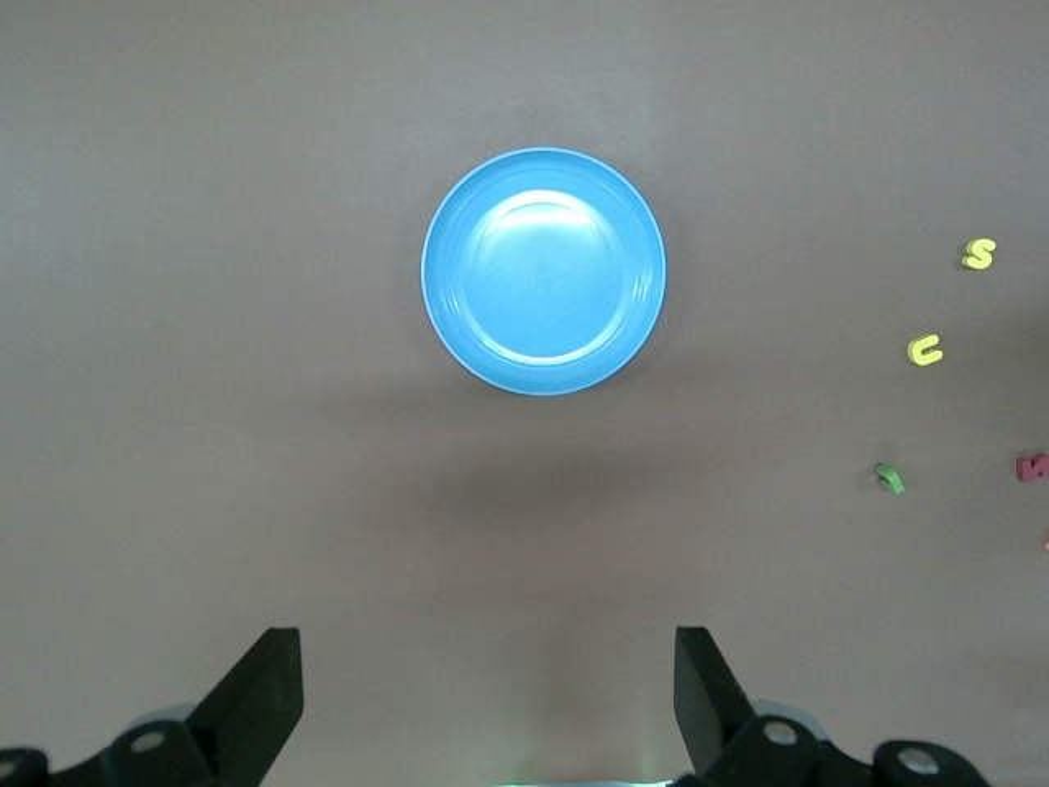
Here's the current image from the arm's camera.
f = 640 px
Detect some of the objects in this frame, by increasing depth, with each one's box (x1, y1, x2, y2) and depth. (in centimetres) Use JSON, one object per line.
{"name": "yellow letter", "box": [962, 238, 997, 271], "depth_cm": 52.7}
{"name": "blue plate", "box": [421, 148, 665, 395], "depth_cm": 53.0}
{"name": "yellow letter", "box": [908, 334, 944, 366], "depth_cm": 54.7}

